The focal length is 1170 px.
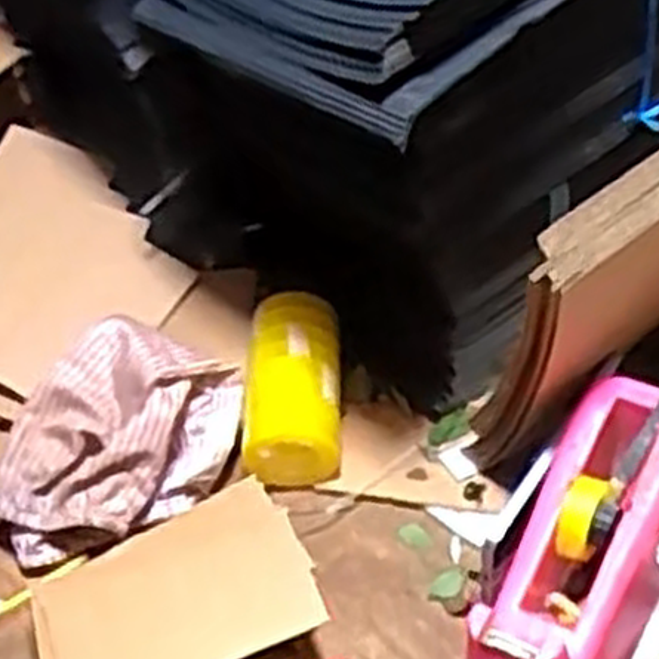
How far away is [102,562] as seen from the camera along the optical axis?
0.708 meters

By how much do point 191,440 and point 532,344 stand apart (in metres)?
0.254

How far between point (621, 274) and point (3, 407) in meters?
0.435

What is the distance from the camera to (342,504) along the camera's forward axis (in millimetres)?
754

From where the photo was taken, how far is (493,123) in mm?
626

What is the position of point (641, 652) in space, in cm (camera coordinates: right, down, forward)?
(17.1, 17.7, 62.9)

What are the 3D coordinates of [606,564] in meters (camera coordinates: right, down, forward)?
(0.145, 0.123, 0.603)

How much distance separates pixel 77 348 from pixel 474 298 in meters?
0.255

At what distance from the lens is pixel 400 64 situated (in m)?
0.571

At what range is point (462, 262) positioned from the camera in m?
0.703

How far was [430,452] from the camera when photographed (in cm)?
76.2

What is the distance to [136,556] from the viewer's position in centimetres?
70.5

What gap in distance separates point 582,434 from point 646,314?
0.414 ft

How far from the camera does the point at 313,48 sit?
24.49 inches

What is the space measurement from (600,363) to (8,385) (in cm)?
39.6

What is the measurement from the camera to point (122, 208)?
2.952 feet

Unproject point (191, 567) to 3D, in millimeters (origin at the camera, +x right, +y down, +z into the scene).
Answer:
(-76, 134, 678)

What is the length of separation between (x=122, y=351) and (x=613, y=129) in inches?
13.39
